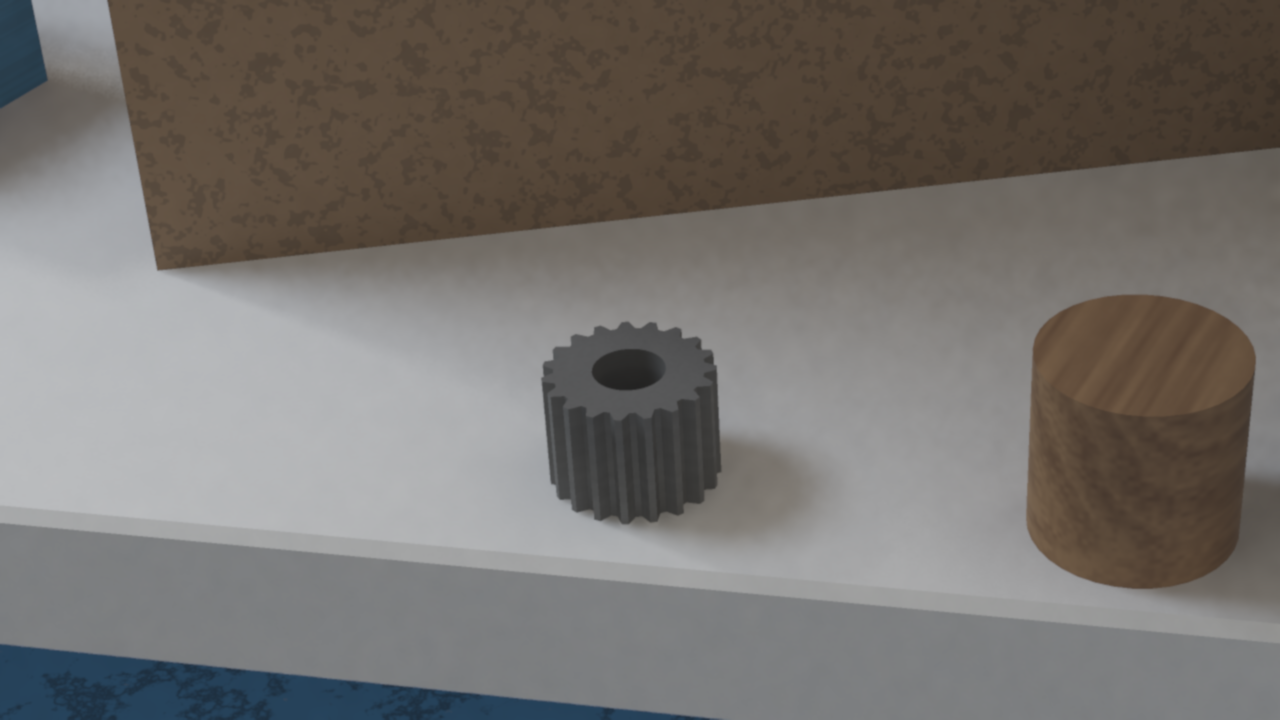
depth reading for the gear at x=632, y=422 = 0.393 metres.
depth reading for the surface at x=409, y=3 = 0.449 metres.
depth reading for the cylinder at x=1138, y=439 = 0.367 metres.
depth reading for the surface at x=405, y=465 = 0.418 metres.
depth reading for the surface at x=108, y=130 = 0.519 metres.
